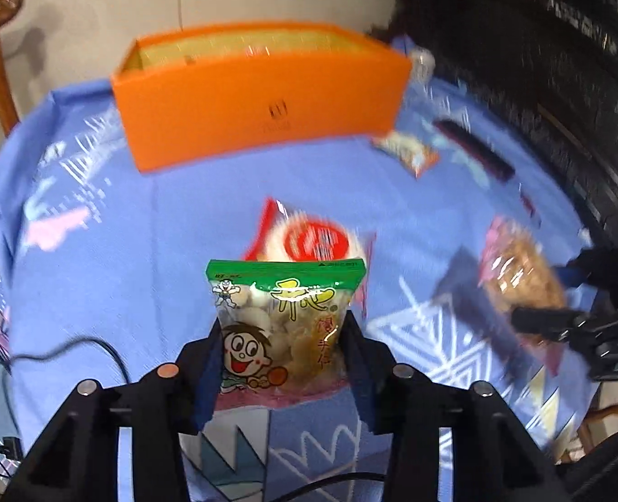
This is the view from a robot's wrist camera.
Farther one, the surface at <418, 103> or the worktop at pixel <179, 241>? The surface at <418, 103>
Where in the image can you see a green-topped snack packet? <281, 323>
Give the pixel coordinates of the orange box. <261, 104>
